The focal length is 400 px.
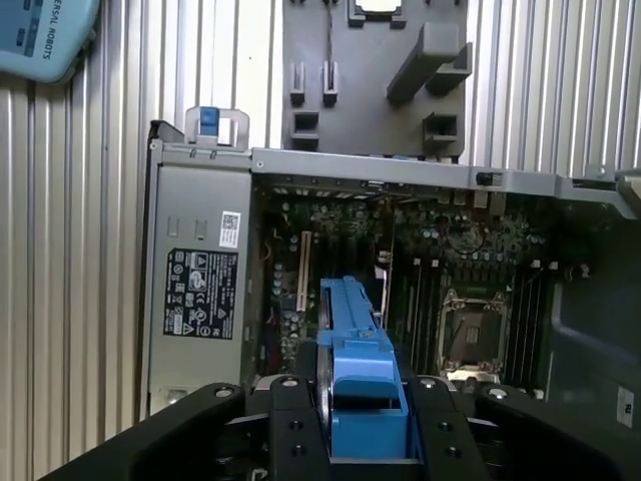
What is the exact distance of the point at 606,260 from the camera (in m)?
0.376

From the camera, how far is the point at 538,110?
0.459m

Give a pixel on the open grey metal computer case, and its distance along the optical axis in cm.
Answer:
(401, 165), 28.4 cm

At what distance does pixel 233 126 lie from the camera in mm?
307

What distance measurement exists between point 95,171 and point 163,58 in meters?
0.147

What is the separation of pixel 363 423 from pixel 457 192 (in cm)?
35.4

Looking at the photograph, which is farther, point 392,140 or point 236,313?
point 392,140

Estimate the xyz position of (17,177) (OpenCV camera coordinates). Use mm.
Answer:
(-339, -75, 436)

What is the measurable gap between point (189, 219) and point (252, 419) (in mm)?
204

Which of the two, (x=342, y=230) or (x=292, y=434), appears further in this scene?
(x=342, y=230)

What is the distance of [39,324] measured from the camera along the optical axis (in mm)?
443

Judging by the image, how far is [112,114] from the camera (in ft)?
1.433

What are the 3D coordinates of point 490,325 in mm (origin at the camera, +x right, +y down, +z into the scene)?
(193, 92, 452)

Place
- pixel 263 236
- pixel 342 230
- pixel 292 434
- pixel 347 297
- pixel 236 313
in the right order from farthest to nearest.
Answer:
pixel 342 230, pixel 263 236, pixel 236 313, pixel 347 297, pixel 292 434

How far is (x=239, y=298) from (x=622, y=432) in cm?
35.6

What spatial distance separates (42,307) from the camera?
442mm

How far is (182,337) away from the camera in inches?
11.30

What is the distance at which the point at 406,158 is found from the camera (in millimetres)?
449

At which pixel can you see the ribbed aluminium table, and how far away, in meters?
(81, 252), 0.443 meters

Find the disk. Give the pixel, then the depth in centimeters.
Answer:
(350, 312), 16.8 centimeters
